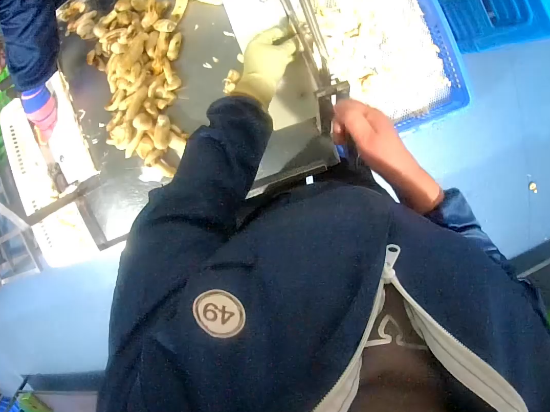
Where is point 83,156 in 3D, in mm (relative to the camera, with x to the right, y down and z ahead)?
(-424, -113, 597)

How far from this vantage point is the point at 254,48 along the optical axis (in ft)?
1.402

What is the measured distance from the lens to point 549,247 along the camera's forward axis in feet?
4.125

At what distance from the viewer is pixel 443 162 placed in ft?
4.335

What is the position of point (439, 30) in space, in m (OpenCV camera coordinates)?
(0.412, -0.460, 0.635)

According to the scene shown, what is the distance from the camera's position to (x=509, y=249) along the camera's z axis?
1.340 metres

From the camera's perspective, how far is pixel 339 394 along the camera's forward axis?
0.127m

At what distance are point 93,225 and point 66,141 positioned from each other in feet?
0.687

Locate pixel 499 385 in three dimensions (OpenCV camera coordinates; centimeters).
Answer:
(11.3, 9.1, 11.0)

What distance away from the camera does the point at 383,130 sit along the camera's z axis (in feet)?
1.121

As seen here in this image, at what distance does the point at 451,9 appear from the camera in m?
0.908

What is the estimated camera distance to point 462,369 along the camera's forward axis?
121 millimetres

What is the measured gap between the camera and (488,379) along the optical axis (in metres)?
0.112
